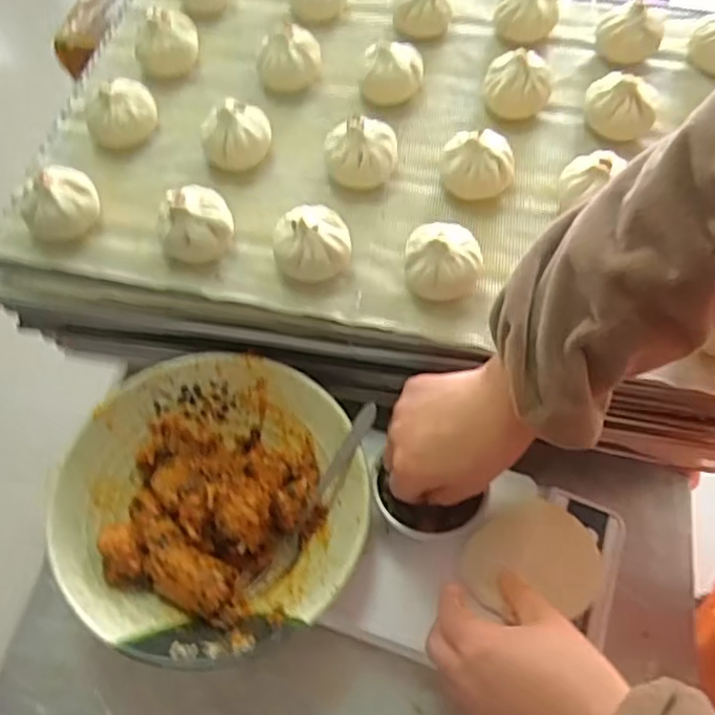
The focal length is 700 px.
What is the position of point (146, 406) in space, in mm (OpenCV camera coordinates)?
(-161, 37, 537)

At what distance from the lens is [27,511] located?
136.7 centimetres

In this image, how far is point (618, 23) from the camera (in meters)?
0.593

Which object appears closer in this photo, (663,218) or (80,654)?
(663,218)

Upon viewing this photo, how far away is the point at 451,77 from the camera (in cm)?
60.4

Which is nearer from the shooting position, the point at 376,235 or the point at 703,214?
the point at 703,214

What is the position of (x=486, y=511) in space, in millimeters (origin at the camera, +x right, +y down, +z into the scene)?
(97, 115, 527)

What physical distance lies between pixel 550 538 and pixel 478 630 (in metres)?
0.135

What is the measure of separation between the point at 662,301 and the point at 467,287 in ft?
0.521

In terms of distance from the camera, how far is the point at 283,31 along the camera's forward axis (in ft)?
1.899

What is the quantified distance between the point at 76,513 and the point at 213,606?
11.7 cm

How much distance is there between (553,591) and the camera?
0.506 meters

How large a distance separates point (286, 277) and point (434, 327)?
0.372 feet

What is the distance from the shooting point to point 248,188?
0.558 metres

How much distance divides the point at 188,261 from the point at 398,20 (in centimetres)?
30.0

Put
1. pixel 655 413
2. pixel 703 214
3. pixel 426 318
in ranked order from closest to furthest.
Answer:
pixel 703 214, pixel 426 318, pixel 655 413

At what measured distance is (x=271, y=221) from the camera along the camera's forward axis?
541 mm

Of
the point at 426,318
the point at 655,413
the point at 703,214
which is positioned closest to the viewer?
the point at 703,214

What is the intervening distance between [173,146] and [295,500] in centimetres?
30.3

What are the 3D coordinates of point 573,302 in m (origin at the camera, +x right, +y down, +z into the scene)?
(0.115, -0.029, 0.373)

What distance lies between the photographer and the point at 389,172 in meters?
0.545

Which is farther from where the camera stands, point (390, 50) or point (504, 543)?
point (390, 50)

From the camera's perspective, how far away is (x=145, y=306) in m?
0.530
